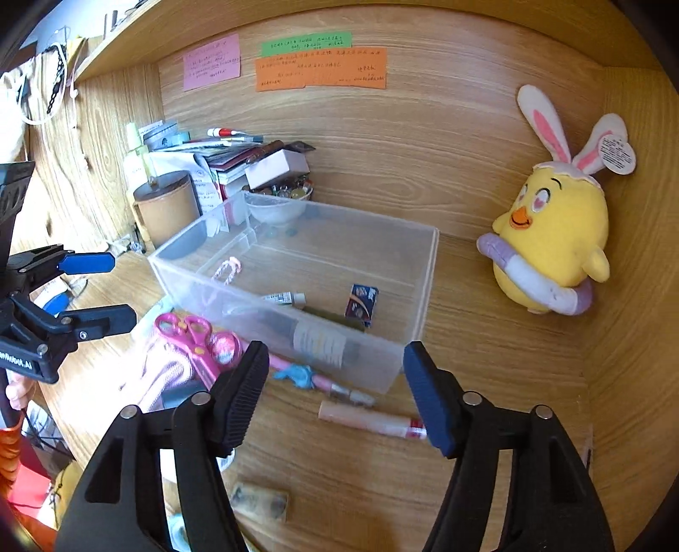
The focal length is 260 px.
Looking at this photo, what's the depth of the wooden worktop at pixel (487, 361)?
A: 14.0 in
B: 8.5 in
B
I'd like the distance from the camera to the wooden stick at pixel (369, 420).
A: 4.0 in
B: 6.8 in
B
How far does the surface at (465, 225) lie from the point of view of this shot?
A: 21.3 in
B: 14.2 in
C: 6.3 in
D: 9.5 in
B
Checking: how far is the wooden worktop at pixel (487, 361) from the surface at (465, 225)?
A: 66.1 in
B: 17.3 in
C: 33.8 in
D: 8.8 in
D
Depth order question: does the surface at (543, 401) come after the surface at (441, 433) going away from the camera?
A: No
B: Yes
B
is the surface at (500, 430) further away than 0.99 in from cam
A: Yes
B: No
A
